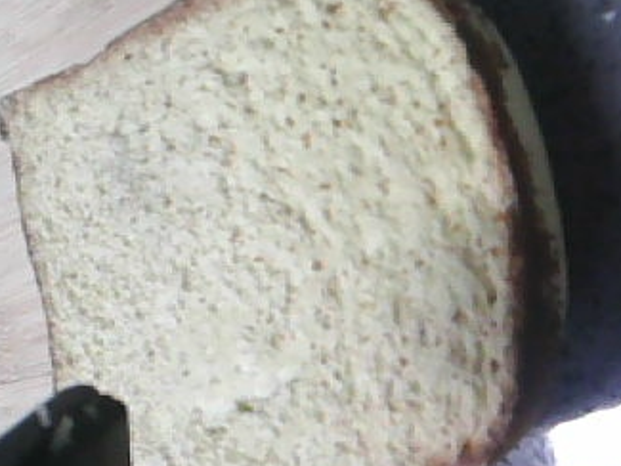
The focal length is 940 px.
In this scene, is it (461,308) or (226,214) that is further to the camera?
(226,214)

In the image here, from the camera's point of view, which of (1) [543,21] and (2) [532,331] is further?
(1) [543,21]

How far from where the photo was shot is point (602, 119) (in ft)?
0.588

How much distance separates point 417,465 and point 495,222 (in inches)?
1.88

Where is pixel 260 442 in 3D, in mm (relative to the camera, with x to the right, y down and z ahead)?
(-10, 43, 201)

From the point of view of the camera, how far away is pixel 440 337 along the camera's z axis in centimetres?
16.9

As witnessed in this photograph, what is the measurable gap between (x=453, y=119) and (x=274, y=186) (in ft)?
0.150

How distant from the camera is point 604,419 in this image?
0.183 metres

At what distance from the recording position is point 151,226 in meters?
0.223

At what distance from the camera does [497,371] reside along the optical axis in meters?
0.162

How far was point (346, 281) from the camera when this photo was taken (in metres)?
0.183

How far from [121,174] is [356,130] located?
0.244ft

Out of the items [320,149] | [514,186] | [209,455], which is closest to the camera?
[514,186]

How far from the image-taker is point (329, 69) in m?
0.182

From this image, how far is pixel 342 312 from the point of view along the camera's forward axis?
0.184 m

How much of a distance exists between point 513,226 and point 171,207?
8.9 cm

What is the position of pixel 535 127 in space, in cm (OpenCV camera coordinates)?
(4.1, -1.9, 16.7)

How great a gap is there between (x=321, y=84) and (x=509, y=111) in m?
0.040

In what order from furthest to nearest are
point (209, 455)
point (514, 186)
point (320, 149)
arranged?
1. point (209, 455)
2. point (320, 149)
3. point (514, 186)

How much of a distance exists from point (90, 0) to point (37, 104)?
1.35 inches

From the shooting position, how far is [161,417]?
22.4 centimetres

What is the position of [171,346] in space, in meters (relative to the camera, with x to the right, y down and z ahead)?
(-0.031, 0.026, 0.221)

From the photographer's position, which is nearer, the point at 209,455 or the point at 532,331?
the point at 532,331
